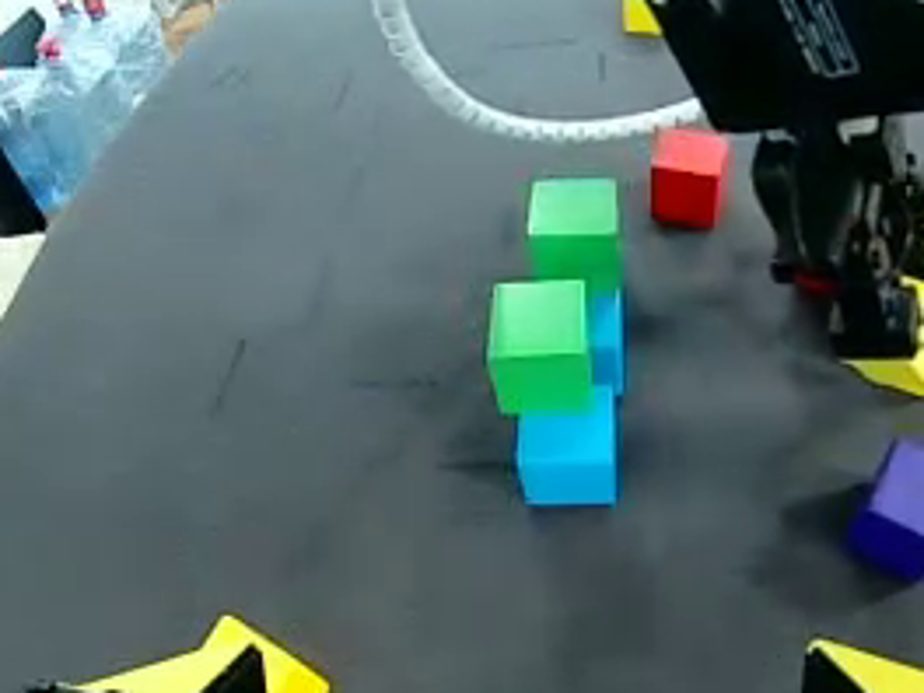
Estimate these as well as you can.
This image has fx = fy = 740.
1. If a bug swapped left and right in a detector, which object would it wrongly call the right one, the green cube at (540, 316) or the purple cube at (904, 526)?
The green cube.
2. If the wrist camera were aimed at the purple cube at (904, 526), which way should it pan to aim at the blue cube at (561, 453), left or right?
Left.
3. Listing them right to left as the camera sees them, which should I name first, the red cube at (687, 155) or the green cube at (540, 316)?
The red cube.
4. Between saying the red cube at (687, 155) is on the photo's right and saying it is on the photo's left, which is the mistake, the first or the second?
The second.
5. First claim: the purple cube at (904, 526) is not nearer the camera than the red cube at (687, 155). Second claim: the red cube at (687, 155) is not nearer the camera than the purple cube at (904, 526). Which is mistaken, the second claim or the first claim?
The first claim.
